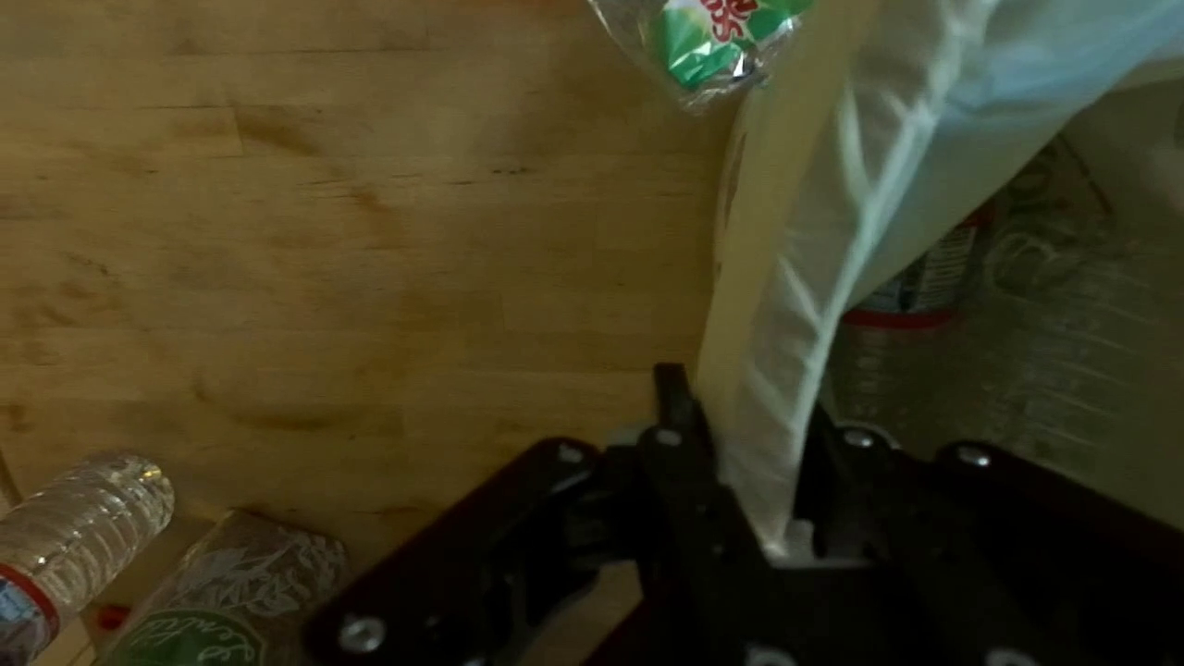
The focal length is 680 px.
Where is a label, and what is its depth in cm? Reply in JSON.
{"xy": [187, 636], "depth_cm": 33.7}
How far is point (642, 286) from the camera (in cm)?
34.2
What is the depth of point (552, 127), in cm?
31.3
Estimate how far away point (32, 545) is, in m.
0.344
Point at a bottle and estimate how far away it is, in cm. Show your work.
Pixel: (80, 528)
Opposite edges: (18, 505), (103, 588)
Size in pixels = √((103 − 18)² + (588 − 505)²) = 119 px
Physical size ≈ 6.2 cm
Depth = focal length × physical size ÷ size in pixels = 680 × 6.2 ÷ 119 = 35.4 cm
